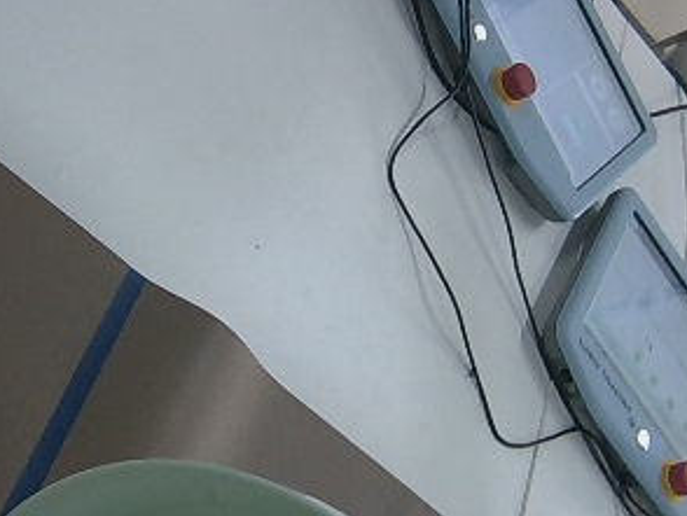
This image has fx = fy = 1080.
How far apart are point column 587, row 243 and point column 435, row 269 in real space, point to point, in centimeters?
19.5 cm.
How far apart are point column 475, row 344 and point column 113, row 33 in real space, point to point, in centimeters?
36.1 cm.
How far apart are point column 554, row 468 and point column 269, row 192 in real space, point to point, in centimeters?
33.2 cm.
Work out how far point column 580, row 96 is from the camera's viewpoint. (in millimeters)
991 mm.
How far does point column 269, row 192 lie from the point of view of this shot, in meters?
0.730 m.
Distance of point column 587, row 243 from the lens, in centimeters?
96.3 cm.
